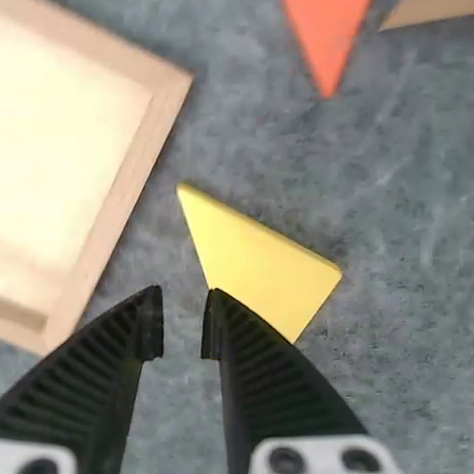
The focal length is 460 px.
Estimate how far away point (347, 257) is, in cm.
18.1
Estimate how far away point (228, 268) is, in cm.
17.4
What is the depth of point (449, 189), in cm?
17.3
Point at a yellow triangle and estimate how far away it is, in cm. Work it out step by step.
Pixel: (257, 262)
Opposite edges: (186, 220), (319, 307)
Span in pixels = √((319 - 186)² + (307 - 220)²) = 159 px
True span ≈ 6.2 cm
Depth = focal length · true span / span in pixels = 460 · 6.2 / 159 = 17.9 cm
